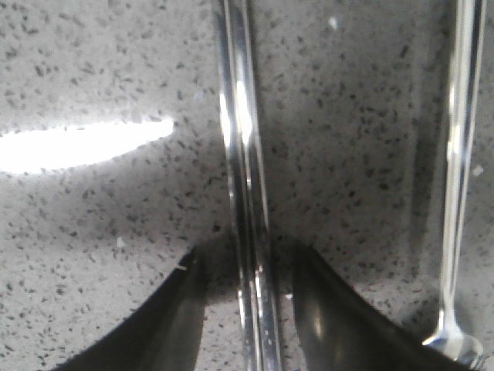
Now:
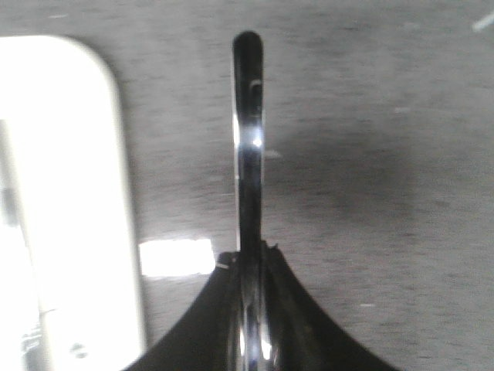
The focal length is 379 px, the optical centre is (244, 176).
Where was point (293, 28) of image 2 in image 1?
out of view
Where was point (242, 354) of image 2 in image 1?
moved
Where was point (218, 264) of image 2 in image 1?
on the gripper
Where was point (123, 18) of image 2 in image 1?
out of view
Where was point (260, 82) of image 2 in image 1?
moved
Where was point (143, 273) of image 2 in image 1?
out of view
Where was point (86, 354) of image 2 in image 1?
out of view
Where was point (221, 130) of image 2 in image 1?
out of view
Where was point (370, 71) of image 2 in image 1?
out of view
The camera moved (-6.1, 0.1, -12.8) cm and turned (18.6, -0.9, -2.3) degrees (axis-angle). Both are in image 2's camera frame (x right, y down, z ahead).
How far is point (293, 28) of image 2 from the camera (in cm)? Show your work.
Match in image 1: out of view, so can't triangulate
Depth by eye ≈ 22.9 cm
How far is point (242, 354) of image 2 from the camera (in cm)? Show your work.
Match in image 1: it moved, so can't triangulate
Depth by eye ≈ 11.1 cm
